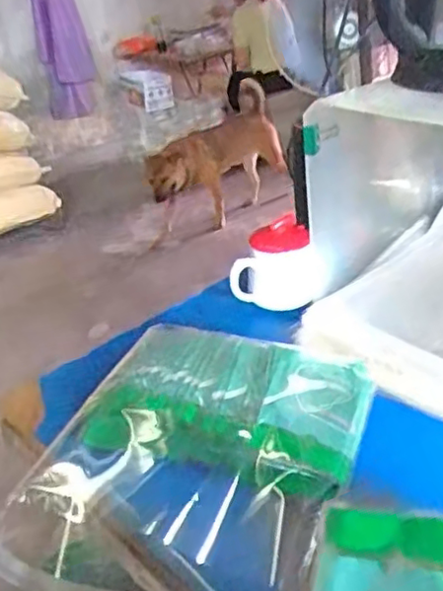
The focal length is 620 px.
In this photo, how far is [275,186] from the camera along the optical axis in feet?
9.219

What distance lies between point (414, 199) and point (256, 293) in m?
0.311

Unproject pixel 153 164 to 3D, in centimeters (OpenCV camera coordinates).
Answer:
(-24.5, -49.6, 236.5)

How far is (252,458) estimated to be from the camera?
1.850 ft

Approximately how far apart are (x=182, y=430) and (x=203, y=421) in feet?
0.076

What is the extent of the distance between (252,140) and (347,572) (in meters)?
2.483

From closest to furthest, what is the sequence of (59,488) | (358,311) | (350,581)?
1. (350,581)
2. (59,488)
3. (358,311)

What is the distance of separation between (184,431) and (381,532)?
26.1 cm

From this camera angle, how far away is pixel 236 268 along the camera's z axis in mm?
799

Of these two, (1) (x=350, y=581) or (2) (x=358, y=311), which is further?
(2) (x=358, y=311)

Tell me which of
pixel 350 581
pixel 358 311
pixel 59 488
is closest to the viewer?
pixel 350 581

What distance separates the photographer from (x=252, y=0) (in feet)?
8.397

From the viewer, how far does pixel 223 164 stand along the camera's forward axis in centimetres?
279.4

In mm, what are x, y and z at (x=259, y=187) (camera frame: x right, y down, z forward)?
(187, -501, 2852)

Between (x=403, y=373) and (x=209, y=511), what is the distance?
25.1cm

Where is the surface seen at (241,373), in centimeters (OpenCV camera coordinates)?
(2.3, 7.7, 63.3)

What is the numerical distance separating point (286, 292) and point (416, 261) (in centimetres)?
19.8

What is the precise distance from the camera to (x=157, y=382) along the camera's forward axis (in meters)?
0.647

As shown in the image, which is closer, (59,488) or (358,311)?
(59,488)

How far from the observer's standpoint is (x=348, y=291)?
79.7 cm

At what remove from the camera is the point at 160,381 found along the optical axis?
648 mm

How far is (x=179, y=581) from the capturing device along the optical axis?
0.526 m
